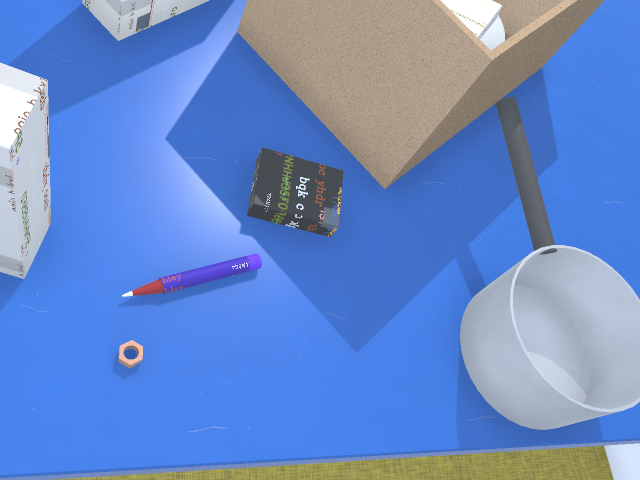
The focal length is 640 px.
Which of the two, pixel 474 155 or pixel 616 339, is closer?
pixel 616 339

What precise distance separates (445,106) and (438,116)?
1.5cm

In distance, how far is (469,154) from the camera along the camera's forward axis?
0.81 meters

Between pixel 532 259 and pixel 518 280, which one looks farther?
pixel 518 280

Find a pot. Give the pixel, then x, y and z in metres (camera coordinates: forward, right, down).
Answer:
[553,321], at (0.730, 0.265, 0.093)

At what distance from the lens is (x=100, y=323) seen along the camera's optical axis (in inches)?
22.03

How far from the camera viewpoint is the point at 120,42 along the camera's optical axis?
702 mm

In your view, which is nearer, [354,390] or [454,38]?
[454,38]

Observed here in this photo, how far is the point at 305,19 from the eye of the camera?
26.79 inches

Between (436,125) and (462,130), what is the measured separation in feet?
0.67

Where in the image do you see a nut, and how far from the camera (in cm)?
(134,347), 55.4 cm

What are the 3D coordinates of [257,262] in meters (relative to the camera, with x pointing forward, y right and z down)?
(0.622, -0.061, 0.022)

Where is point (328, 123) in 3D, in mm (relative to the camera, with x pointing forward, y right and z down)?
(743, 10, -135)

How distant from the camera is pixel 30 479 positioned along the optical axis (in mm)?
507

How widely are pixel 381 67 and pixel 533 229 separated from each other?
0.747ft

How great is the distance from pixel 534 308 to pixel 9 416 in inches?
21.25

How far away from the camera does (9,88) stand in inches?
15.92

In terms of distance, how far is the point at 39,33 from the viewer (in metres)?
0.67

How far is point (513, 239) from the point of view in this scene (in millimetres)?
771
